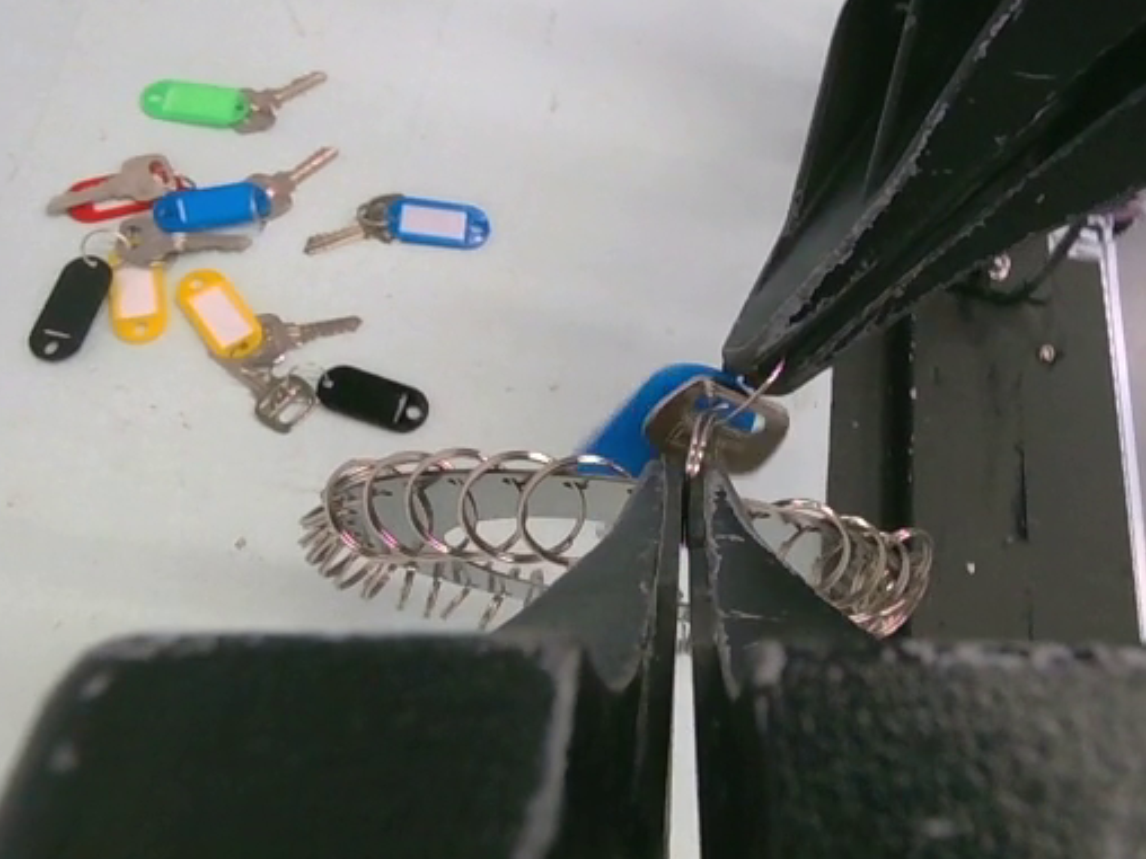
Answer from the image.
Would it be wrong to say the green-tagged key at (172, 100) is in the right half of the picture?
Yes
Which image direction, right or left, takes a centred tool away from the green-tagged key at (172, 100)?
Right
